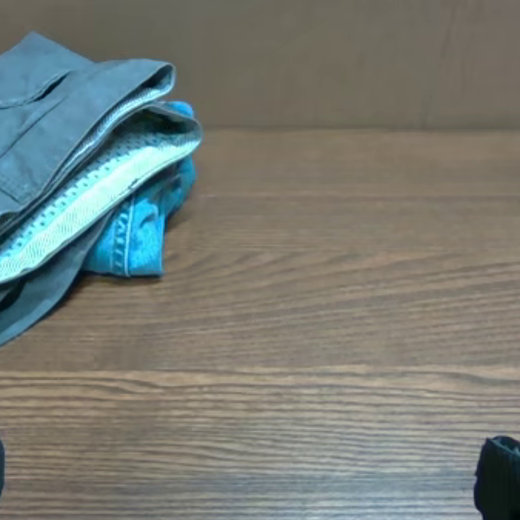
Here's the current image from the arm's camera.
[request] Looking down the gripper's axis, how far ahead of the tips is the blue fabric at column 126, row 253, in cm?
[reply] About 26 cm along the axis.
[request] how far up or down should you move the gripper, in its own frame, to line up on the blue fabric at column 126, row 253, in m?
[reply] It's 0.07 m down.
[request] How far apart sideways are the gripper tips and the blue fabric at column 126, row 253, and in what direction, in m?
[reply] Estimate: 0.08 m left.
